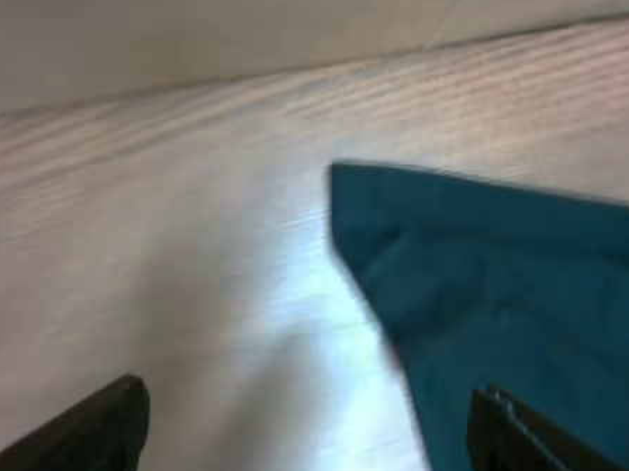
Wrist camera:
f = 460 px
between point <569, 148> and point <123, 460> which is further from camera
point <569, 148>
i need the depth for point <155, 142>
11.3 inches
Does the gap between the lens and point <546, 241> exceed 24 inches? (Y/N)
N
